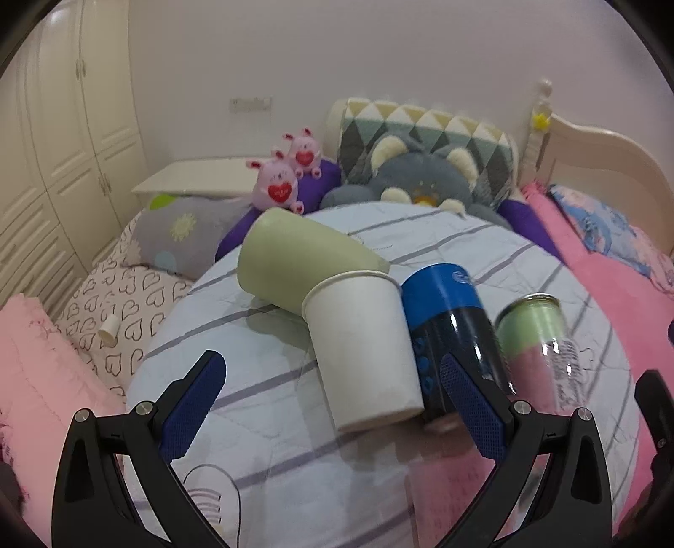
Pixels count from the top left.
Query: Quick sanity check: pixel x=126, y=247 more than 20 inches out from the camera? (yes/no)
Result: yes
Query: Looking at this photo, what's the depth of pixel x=142, y=299? Say it as you would aloud.
Result: thirty inches
Query: what depth is pixel x=349, y=298 at
Say it as you would aloud.
Result: six inches
